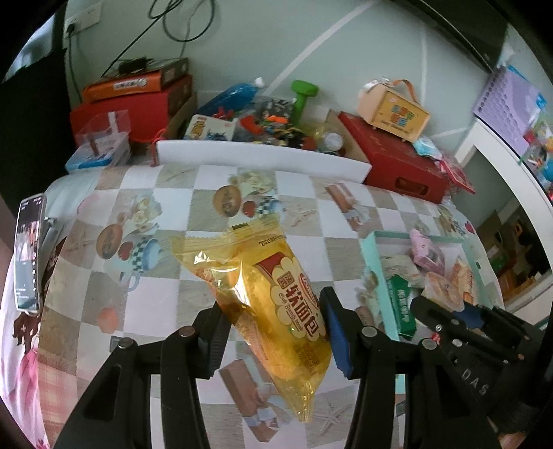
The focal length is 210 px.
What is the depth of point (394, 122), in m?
0.489
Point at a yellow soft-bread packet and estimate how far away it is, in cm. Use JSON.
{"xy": [260, 286], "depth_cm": 8.4}
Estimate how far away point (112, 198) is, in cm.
24.2
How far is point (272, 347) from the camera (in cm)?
8.3
